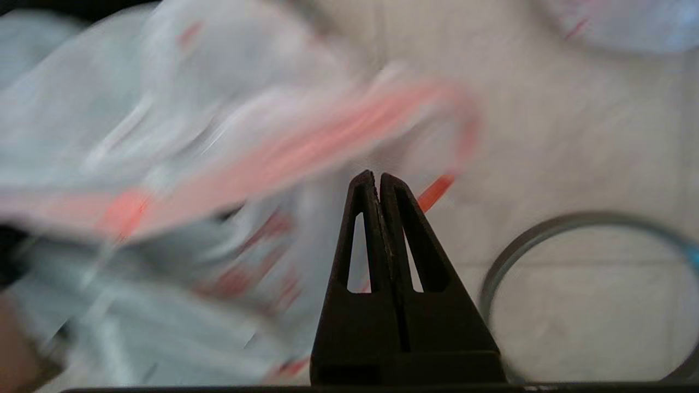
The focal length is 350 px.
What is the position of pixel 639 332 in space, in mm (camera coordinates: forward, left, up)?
(398, -331, -155)

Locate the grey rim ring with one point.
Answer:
[525, 245]

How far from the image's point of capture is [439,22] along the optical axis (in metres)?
0.36

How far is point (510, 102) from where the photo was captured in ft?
1.20

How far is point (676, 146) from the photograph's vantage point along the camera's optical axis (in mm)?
344

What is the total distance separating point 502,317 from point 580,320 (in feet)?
0.29

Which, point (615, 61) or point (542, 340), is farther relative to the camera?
point (542, 340)

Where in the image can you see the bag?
(164, 163)

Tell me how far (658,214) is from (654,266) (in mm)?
60

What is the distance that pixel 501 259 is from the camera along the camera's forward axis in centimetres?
40.7

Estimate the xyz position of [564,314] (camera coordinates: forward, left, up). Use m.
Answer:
(0.411, -0.253, -0.138)

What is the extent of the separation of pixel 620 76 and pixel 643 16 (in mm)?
104

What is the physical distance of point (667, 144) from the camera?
34.5 centimetres

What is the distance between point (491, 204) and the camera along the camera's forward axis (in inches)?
15.63

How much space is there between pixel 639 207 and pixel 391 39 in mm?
316

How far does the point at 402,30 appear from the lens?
0.37 meters

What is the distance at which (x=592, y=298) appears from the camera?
0.40 meters
